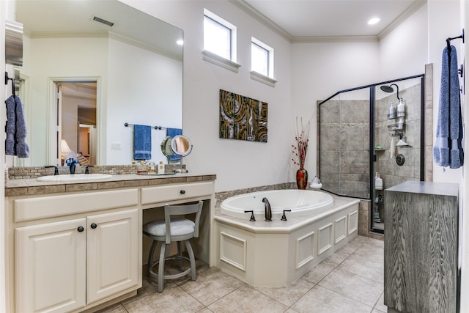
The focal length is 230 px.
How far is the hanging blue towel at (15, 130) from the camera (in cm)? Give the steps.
Endpoints: (17, 95), (17, 156)
True span ≈ 33.9 cm
Span in the image = 156 - 95 = 61 px
Depth = focal length × true span / span in the image = 230 × 33.9 / 61 = 127.8 cm
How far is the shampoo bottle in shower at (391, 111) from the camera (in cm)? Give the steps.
Endpoints: (391, 102), (391, 119)
True span ≈ 23.4 cm
Span in the image = 119 - 102 = 17 px
Depth = focal length × true span / span in the image = 230 × 23.4 / 17 = 316.6 cm
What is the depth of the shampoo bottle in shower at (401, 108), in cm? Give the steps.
Endpoints: (401, 99), (400, 117)
True span ≈ 24.2 cm
Span in the image = √((401 - 400)² + (117 - 99)²) = 18 px
Depth = focal length × true span / span in the image = 230 × 24.2 / 18 = 309.2 cm
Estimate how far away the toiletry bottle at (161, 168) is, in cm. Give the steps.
Endpoints: (161, 161), (161, 174)
True span ≈ 12.7 cm
Span in the image = 174 - 161 = 13 px
Depth = focal length × true span / span in the image = 230 × 12.7 / 13 = 224.7 cm
